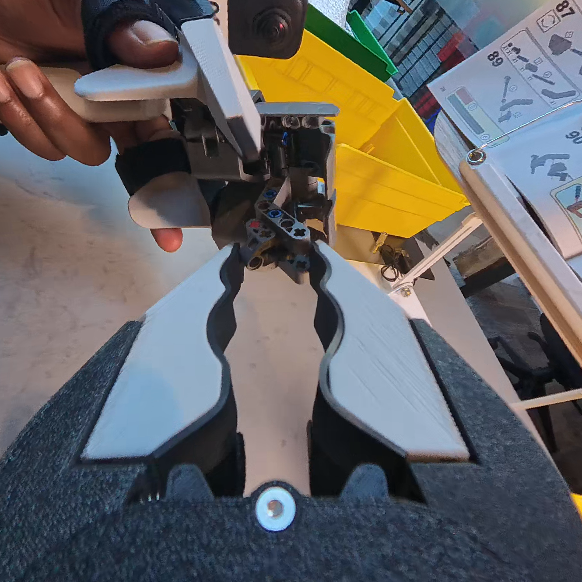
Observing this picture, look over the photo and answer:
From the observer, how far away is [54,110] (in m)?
0.161

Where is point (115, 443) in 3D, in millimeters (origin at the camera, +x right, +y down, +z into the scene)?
(-32, 28, 64)

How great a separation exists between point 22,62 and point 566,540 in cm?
22.9

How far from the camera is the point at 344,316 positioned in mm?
96

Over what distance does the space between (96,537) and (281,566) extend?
2.6cm

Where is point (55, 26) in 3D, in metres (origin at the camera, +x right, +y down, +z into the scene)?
(-0.106, -0.118, 0.150)

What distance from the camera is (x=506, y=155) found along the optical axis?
0.822 feet

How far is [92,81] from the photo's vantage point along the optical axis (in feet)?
0.420

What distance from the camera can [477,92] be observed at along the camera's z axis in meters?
0.281

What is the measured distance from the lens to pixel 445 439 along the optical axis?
0.220 ft

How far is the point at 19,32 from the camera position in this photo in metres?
0.154

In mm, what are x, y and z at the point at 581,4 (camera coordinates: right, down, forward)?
(206, -205, 253)

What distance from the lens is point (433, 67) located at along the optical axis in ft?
15.273

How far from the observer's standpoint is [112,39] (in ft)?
0.436

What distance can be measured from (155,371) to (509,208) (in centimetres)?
24.5
